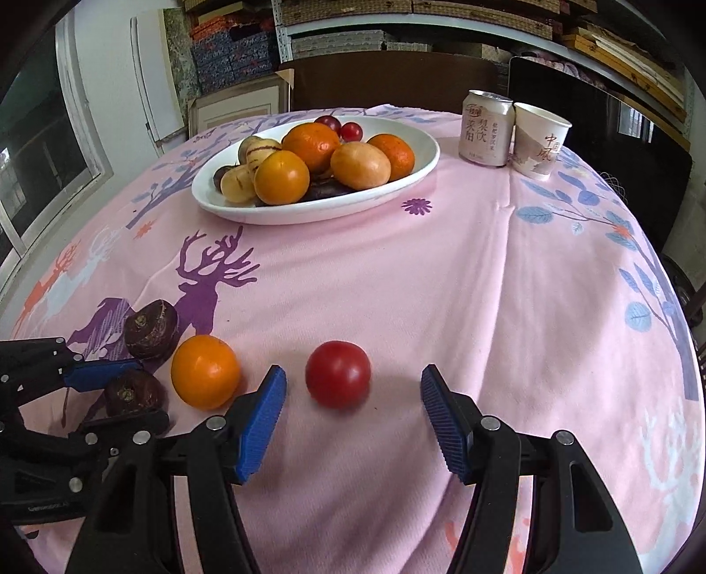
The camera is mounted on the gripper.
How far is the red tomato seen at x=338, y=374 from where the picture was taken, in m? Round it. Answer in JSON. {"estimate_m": 0.11}
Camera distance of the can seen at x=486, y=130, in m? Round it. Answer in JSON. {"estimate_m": 0.23}
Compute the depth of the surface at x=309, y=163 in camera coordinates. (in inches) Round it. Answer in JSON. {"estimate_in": 7}
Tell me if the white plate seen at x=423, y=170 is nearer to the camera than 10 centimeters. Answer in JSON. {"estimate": false}
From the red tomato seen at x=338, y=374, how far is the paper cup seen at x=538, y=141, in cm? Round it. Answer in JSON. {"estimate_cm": 31}
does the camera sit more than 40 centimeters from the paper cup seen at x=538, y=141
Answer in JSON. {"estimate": false}
